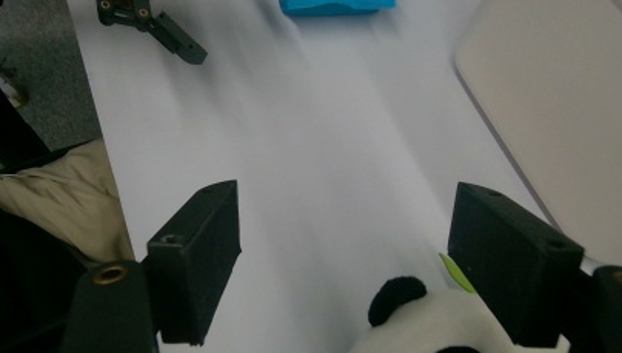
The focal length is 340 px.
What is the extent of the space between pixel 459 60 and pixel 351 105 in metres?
0.117

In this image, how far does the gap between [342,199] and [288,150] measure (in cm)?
6.5

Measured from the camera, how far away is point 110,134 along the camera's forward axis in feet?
0.953

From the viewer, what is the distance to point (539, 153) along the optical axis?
10.70 inches

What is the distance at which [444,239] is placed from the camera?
274 millimetres

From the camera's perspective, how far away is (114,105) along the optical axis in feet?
0.994

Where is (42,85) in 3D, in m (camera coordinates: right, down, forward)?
(-0.854, -0.289, 1.059)

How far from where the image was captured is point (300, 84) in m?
0.327

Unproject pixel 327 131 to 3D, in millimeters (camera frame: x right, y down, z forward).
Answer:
(15, -41, 307)

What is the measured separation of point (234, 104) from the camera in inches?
12.30

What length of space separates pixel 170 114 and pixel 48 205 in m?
0.170

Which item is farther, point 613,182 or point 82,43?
point 82,43

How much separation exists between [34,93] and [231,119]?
3.641ft

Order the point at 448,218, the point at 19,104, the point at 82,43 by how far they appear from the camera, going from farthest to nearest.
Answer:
the point at 19,104 → the point at 82,43 → the point at 448,218

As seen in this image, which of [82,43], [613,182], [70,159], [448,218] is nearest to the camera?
[613,182]

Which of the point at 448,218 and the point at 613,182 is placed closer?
the point at 613,182

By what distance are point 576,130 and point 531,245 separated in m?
0.224

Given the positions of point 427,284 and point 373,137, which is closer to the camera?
point 427,284

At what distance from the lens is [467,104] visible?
33.0cm

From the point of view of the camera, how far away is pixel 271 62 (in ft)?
1.100

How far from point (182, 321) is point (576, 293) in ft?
0.262

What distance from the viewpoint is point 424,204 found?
28.6 centimetres

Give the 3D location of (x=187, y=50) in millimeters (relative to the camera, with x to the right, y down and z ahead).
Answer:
(-91, -93, 245)
